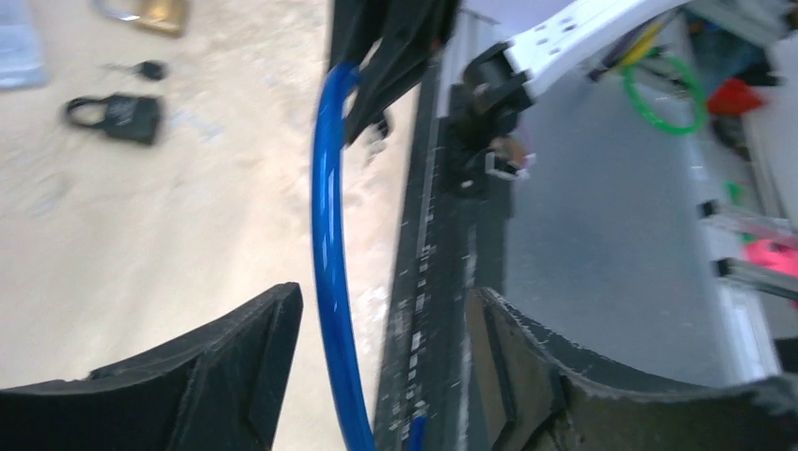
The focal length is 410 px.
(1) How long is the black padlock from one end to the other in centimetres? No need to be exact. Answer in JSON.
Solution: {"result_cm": 10}
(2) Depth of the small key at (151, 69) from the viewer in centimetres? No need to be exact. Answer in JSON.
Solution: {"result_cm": 48}
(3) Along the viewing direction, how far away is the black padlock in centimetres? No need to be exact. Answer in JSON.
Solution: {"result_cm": 43}
